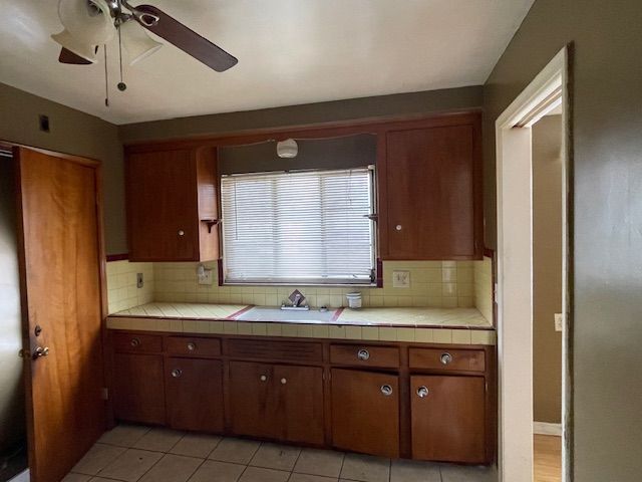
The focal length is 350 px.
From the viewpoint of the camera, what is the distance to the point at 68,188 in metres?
2.27

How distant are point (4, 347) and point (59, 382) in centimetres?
50

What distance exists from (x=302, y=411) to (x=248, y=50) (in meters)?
2.14

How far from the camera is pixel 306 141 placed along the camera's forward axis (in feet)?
9.26

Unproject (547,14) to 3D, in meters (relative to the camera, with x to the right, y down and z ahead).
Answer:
(0.80, -0.80, 1.23)

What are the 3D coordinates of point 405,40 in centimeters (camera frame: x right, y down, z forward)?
(40, -93, 162)

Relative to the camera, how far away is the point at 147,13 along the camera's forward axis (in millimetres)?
1063

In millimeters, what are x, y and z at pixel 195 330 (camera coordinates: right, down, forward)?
(-887, 632, 2445)

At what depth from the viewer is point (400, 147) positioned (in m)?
2.30

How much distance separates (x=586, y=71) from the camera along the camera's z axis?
3.21 feet

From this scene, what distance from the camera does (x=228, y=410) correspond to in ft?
7.93

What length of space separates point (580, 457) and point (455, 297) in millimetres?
1552

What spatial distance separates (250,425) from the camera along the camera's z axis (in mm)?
2379

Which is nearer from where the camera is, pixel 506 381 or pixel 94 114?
pixel 506 381

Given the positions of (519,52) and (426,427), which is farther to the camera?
(426,427)

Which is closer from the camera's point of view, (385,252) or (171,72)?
(171,72)

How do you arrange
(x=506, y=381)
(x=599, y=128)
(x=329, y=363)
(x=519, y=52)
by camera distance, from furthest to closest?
1. (x=329, y=363)
2. (x=506, y=381)
3. (x=519, y=52)
4. (x=599, y=128)

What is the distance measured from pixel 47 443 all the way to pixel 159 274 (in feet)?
4.63

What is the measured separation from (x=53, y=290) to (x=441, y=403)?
2.47m

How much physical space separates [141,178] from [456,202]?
2.36 m

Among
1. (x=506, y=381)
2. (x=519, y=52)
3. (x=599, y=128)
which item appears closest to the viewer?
(x=599, y=128)

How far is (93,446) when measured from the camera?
7.97ft

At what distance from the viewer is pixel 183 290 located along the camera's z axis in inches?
121
